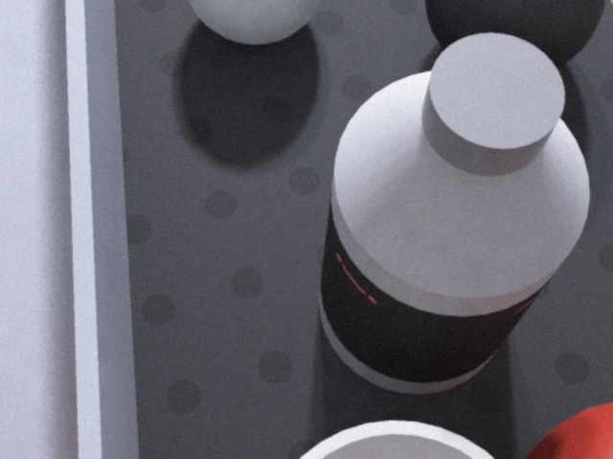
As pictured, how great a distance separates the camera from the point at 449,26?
33.7 cm

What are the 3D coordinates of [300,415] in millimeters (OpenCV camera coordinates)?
(-2, 63, 317)

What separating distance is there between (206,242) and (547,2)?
0.482 ft

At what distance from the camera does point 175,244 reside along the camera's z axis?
0.341 meters

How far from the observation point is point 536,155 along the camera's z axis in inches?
8.34

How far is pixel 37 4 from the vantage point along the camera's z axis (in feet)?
1.244

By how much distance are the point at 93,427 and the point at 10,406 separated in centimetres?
8.7

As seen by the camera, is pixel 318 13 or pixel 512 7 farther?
pixel 318 13

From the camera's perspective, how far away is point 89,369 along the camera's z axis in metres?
0.245

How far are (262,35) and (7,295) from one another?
133mm

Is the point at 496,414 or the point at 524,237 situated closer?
the point at 524,237

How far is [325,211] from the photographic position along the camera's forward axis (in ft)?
1.143

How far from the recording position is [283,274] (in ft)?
1.107

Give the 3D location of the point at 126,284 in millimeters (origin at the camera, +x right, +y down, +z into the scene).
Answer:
(-63, 19, 327)

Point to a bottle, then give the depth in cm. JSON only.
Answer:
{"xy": [449, 214], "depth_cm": 22.1}

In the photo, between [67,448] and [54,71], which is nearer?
[67,448]

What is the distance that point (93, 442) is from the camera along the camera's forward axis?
0.237m

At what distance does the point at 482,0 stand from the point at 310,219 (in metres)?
0.099
